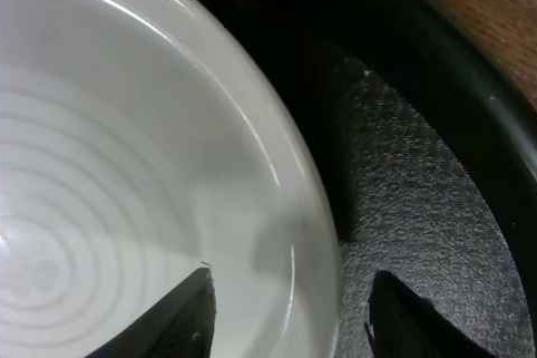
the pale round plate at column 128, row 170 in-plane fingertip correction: Left 47 millimetres, up 24 millimetres.
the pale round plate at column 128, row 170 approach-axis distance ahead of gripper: 22 millimetres.
